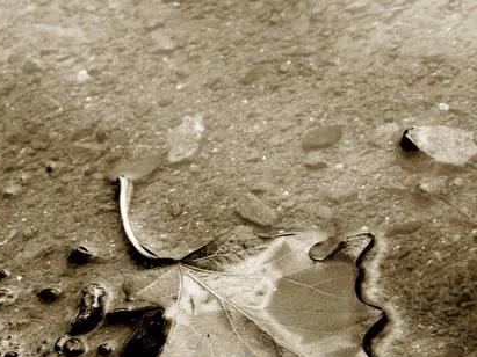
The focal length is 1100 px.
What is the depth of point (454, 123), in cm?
66.5
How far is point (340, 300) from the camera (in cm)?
56.7
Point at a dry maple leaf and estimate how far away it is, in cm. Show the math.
Position in the image: (265, 308)
Endpoints: (128, 292), (376, 320)
Span in pixels = √((376 - 128)² + (320 - 292)²) = 250 px
Physical span ≈ 13.0 cm
Depth = focal length × physical span / span in pixels = 1100 × 13.0 / 250 = 57.2 cm
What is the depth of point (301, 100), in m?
0.719
